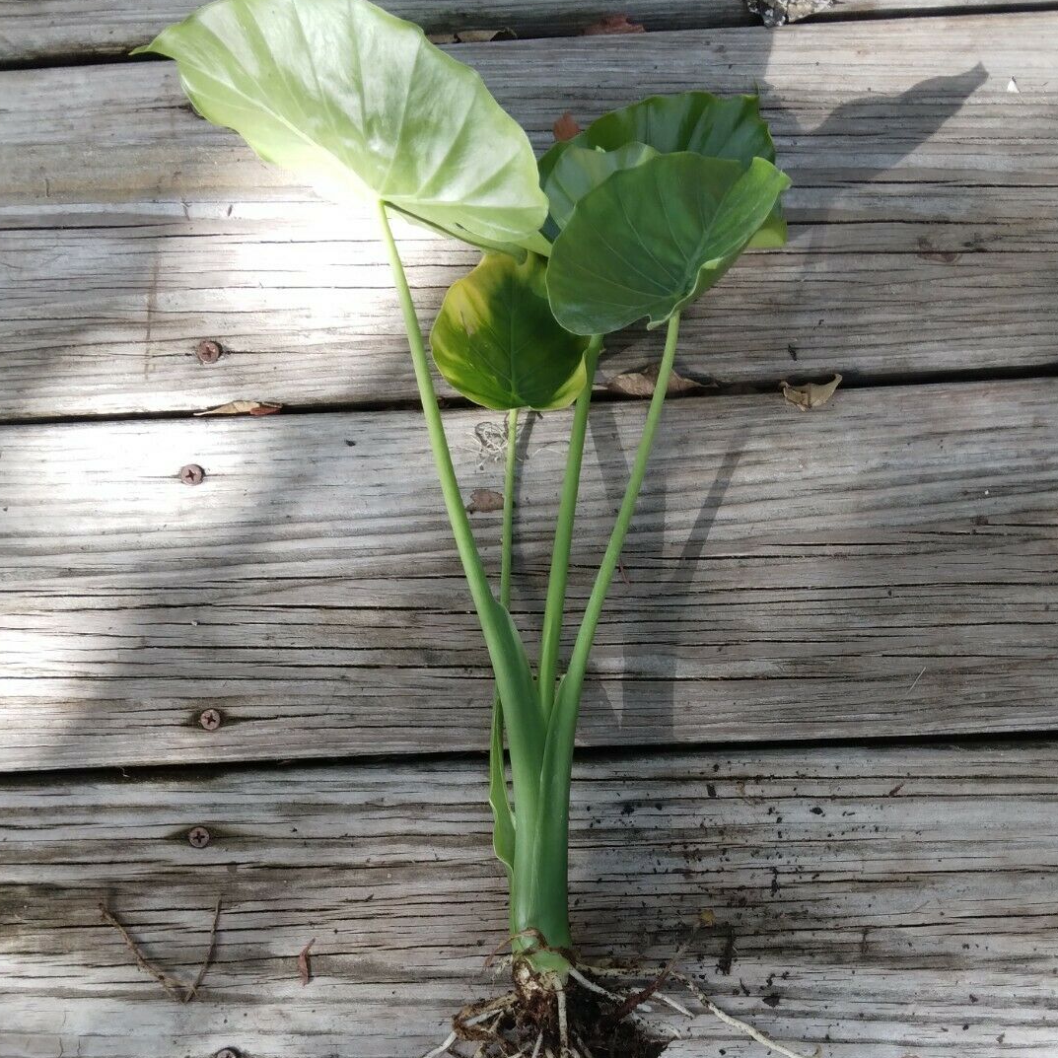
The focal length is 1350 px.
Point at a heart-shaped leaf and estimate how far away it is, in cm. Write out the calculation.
Location: (361, 110)
Edges: (187, 19), (543, 205)
Size in the image = sqrt((543 - 187)^2 + (205 - 19)^2) = 402 px
Physical size ≈ 14.6 cm
Depth = focal length * physical size / size in the image = 1350 * 14.6 / 402 = 49.0 cm
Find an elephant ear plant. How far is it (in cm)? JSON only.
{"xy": [516, 355], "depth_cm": 54.6}
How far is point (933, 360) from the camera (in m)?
0.597
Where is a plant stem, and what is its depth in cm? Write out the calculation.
Location: (563, 721)
Edges: (525, 925), (676, 315)
Size in the image = sqrt((676 - 525)^2 + (925 - 315)^2) = 628 px
Physical size ≈ 25.3 cm
Depth = focal length * physical size / size in the image = 1350 * 25.3 / 628 = 54.4 cm
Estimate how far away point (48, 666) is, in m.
0.600
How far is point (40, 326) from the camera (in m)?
0.605
